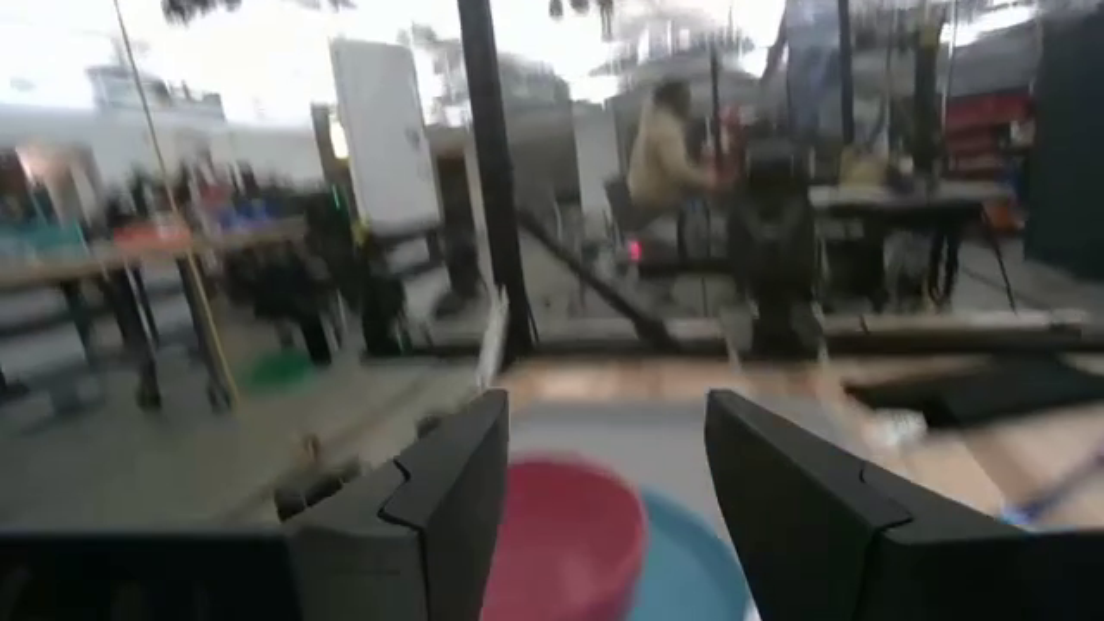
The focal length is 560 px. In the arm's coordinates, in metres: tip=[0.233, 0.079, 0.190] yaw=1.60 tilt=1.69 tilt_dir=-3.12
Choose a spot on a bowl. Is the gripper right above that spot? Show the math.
Bowl: at (556, 535)
Going straight down, the gripper lands: below the image
Offset right in the image ≈ -0.020 m
Offset up in the image ≈ 0.211 m
Image right, in the arm's axes = (cos(yaw), sin(yaw)) = (cos(1.60), sin(1.60)) = (-0.029, 1.000)
Image up, in the arm's axes = (-sin(yaw), cos(yaw)) = (-1.000, -0.029)
Move = offset right · image right + offset up · image up = -0.020 · (-0.029, 1.000) + 0.211 · (-1.000, -0.029) = (-0.210, -0.026) m
Goal = tip + move = (0.233, 0.079) + (-0.210, -0.026) = (0.023, 0.053) m
Length of the move = √((-0.210)² + (-0.026)²) = 0.212 m
Lined up (within 0.02 m)? 0.212 ≥ 0.02, so no
